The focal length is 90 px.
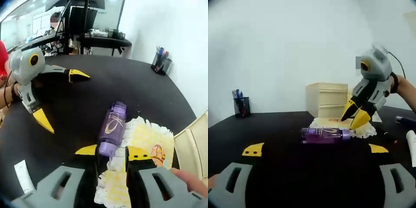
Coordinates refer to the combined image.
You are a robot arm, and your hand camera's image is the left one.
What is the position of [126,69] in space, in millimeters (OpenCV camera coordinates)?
(92, -144, 360)

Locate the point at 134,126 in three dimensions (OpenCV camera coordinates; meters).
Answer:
(0.058, 0.044, 0.165)

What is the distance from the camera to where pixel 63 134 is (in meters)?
0.162

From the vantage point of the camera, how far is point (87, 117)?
0.639ft

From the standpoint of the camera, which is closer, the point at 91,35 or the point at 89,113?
the point at 89,113

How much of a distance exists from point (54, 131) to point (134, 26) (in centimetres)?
125.6

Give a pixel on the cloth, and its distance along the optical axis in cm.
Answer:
(149, 140), 14.5 cm

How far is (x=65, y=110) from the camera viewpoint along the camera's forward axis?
19.9 centimetres

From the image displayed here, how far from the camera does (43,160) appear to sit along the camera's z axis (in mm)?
119

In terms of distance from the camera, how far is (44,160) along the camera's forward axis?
119 millimetres

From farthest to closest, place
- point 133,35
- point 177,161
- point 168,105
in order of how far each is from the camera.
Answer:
point 133,35 → point 168,105 → point 177,161

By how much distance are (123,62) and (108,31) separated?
0.832m

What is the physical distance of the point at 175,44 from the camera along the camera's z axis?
30.2cm

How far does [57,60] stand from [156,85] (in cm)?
47.6

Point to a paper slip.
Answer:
(21, 175)

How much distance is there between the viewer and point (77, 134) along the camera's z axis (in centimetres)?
16.7

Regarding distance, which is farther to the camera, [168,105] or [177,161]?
[168,105]

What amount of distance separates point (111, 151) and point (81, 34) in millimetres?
930

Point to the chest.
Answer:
[205,143]

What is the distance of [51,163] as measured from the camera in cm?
11.9
